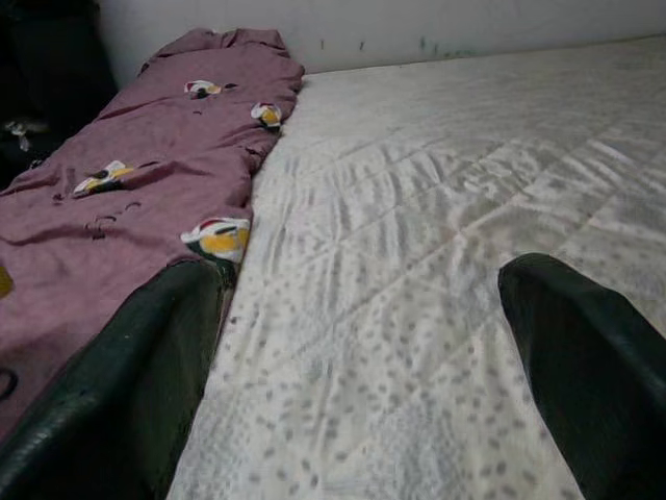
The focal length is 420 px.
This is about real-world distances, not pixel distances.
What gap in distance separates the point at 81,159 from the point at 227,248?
20.33 inches

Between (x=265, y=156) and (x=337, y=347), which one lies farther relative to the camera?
(x=265, y=156)

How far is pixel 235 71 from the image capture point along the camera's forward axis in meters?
1.140

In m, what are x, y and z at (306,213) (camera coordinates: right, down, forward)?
(-0.036, -0.045, 0.570)

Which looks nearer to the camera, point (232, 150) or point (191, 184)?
point (191, 184)

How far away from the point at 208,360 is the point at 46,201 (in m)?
0.721

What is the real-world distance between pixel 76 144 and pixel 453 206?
0.791m

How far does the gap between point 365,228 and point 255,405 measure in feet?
0.857

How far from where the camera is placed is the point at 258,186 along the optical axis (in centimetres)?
65.9

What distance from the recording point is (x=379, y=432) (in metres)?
0.294

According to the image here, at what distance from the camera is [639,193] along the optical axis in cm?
51.8

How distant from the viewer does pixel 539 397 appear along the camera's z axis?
0.088m

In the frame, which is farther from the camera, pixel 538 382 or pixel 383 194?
pixel 383 194

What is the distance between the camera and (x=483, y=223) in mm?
500

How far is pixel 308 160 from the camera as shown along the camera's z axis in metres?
0.722

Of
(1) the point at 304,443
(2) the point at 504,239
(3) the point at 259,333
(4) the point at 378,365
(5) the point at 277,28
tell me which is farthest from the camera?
(5) the point at 277,28

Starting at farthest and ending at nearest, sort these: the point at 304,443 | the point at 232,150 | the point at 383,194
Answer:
1. the point at 232,150
2. the point at 383,194
3. the point at 304,443

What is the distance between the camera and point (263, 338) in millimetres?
384

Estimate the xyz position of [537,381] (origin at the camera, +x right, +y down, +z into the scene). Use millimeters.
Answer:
(43, 28, 89)

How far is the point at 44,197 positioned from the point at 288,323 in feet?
1.747

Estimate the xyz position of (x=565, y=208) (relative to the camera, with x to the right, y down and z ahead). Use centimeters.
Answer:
(27.8, -4.5, 50.7)

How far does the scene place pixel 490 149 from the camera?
676mm

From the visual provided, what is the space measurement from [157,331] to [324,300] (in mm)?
353
